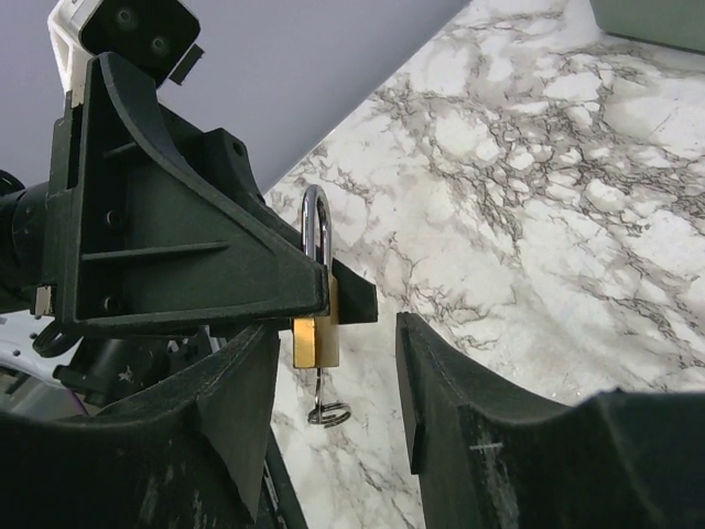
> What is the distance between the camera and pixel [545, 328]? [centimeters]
32.9 cm
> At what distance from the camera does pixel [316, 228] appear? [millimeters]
147 mm
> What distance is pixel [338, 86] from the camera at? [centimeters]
66.4 cm
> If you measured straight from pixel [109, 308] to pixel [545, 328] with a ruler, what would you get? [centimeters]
29.7 cm
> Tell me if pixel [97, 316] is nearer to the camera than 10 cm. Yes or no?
no
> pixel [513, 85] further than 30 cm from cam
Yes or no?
yes
